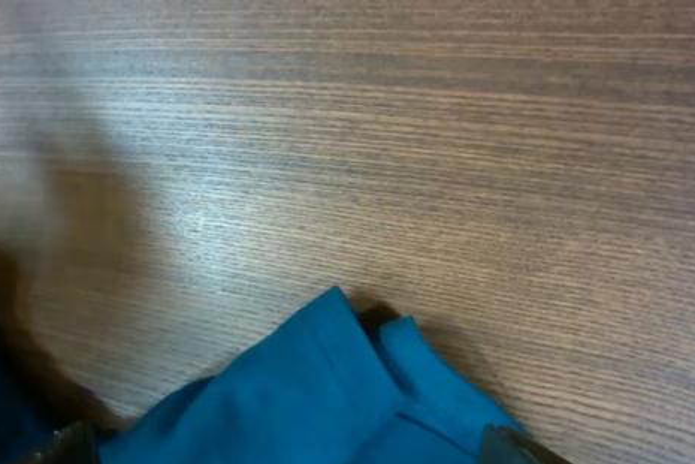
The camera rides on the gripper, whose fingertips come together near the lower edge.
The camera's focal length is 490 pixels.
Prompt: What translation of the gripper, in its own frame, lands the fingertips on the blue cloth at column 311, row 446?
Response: 0.5 cm right, then 7.4 cm down, then 7.5 cm forward

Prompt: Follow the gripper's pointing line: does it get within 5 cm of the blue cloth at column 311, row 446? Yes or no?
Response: no

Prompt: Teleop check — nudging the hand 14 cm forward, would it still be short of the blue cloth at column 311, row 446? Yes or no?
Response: no

